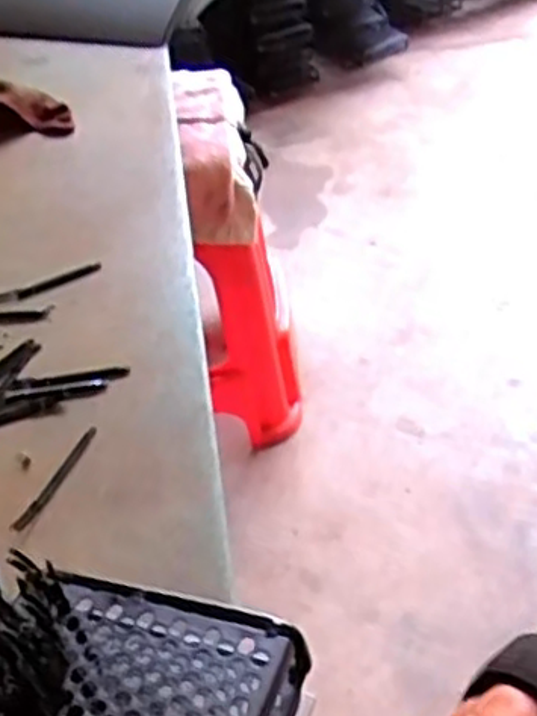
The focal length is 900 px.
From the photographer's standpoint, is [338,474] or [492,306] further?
[492,306]

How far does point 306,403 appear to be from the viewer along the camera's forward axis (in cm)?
140.2

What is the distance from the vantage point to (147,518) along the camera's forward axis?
0.58 meters

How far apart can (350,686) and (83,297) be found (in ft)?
1.96

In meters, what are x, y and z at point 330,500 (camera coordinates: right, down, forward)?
(0.088, 0.201, 1.277)

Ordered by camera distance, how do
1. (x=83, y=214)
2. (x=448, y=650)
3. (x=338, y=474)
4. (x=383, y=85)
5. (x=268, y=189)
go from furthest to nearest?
(x=383, y=85) → (x=268, y=189) → (x=338, y=474) → (x=448, y=650) → (x=83, y=214)

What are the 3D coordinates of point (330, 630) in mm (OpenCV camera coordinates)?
(77, 338, 1125)

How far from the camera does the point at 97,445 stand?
2.055 ft

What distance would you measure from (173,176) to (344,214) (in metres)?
0.89

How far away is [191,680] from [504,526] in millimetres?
894

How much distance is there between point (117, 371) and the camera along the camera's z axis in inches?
26.88

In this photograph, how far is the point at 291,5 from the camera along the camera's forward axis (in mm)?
1868

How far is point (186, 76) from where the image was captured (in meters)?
1.22

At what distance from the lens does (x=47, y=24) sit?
1.28 meters

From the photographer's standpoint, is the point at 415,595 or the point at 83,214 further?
the point at 415,595

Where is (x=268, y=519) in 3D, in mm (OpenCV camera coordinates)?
(0, 225, 1260)

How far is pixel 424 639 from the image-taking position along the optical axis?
1.12 meters

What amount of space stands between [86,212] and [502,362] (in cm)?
78.5

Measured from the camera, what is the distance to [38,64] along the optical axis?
107.8 centimetres

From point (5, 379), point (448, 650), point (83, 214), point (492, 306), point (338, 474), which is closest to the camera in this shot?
point (5, 379)

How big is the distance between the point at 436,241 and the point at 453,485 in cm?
54.7

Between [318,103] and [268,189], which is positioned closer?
[268,189]

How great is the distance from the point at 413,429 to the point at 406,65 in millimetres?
1036
